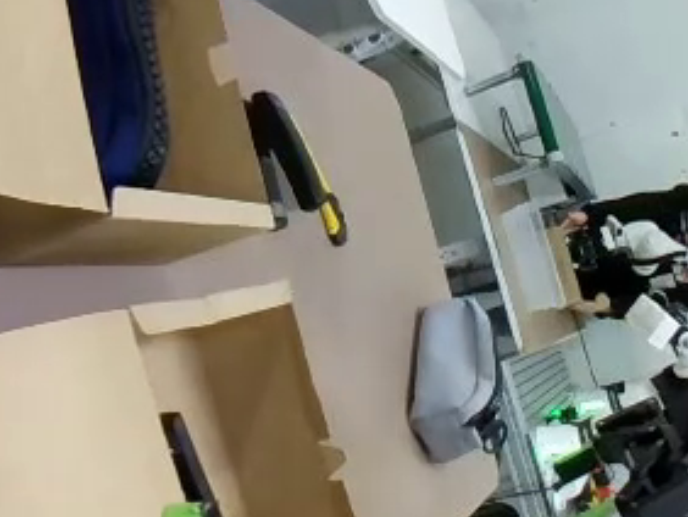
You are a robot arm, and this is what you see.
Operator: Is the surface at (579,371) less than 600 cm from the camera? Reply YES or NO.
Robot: YES
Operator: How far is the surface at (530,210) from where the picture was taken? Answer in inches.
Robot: 88.9 in
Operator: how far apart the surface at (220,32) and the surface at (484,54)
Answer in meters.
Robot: 1.692 m
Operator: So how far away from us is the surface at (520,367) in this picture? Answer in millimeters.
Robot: 2126 mm
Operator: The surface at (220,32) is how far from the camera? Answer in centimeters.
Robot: 59.2 cm
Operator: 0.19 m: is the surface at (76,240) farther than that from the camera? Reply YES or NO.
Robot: YES
